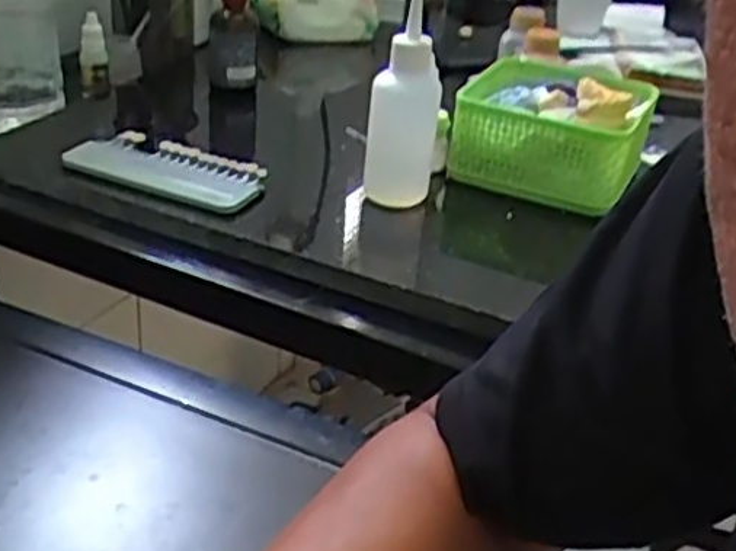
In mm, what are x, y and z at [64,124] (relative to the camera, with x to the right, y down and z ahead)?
(-268, -134, 810)

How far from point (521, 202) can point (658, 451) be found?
390 mm

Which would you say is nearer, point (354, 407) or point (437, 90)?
point (437, 90)

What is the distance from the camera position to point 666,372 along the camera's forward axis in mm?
319

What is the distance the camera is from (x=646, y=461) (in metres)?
0.330

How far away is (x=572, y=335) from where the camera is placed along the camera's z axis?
1.154 feet

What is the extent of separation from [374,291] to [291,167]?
2.529 ft

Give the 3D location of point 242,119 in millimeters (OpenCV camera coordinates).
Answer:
(-118, -146, 869)

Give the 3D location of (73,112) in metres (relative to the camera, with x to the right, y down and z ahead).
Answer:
(-0.268, -0.148, 0.835)

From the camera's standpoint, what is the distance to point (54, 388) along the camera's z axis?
56.8 centimetres

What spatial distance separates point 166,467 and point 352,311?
0.150 meters

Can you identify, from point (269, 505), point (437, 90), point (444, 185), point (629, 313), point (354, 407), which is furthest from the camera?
point (354, 407)

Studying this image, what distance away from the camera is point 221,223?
636 mm

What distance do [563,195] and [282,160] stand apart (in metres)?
0.640

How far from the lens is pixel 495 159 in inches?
27.88

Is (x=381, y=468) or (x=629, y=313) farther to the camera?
(x=381, y=468)

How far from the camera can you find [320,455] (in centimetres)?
53.9

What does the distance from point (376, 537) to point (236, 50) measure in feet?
1.942

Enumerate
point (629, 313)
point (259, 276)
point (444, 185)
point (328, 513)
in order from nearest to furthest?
point (629, 313), point (328, 513), point (259, 276), point (444, 185)

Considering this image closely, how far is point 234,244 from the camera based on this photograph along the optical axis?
62.4cm

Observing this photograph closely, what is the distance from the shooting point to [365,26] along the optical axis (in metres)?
1.065

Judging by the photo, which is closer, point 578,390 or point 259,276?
point 578,390

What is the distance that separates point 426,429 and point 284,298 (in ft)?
0.647
